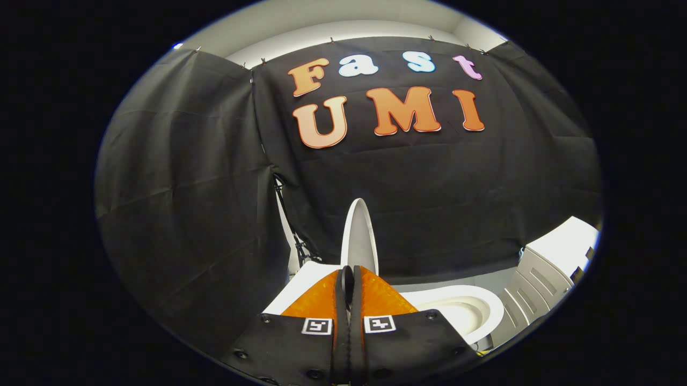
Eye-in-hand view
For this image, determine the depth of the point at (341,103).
The image puts the point at (341,103) at a depth of 36.5 inches.

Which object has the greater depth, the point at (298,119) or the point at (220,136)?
Comparing how far the point at (298,119) and the point at (220,136) are from the camera, the farther is the point at (298,119).

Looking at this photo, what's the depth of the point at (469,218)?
Measured from the camera, the point at (469,218) is 38.2 inches away.

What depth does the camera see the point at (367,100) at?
The distance from the camera to the point at (367,100) is 35.3 inches.

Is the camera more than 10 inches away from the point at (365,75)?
Yes

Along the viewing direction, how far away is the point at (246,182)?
In camera coordinates, the point at (246,182) has a depth of 35.9 inches.

